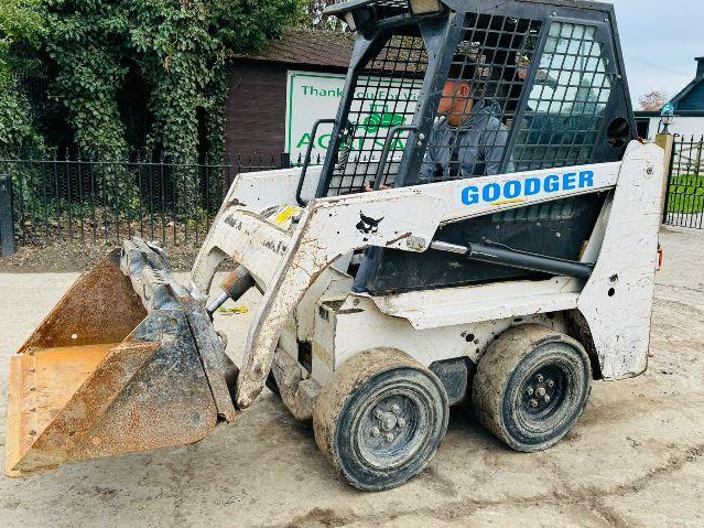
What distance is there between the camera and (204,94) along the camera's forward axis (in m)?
10.5

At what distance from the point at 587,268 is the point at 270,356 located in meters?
1.93

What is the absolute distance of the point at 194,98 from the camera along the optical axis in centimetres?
996

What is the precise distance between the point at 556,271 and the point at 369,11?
1.86 m

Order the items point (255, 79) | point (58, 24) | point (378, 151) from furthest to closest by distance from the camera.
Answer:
point (255, 79) → point (58, 24) → point (378, 151)

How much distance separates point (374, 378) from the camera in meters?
3.09

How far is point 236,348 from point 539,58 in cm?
311

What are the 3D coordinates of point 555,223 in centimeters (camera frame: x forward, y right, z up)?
(371, 114, 23)

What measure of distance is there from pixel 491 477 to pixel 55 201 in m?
7.75

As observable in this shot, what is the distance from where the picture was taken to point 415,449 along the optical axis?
3.33m

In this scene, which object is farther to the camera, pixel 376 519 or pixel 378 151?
pixel 378 151

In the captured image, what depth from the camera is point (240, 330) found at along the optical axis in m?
5.64

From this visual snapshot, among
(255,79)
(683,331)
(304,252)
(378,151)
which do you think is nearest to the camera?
(304,252)

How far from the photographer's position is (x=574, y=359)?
3748 mm

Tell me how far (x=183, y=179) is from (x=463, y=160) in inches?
285

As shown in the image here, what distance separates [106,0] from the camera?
9.46 meters

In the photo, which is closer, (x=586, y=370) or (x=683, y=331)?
(x=586, y=370)

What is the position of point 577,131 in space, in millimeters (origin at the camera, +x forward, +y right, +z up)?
(3683, 1262, 741)

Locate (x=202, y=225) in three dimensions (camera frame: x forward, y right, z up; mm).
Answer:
(9697, -2244, 577)

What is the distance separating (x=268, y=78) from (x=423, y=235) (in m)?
8.67

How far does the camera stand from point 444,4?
3.10 metres

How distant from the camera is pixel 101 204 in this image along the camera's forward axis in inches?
389

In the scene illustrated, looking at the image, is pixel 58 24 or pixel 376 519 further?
pixel 58 24
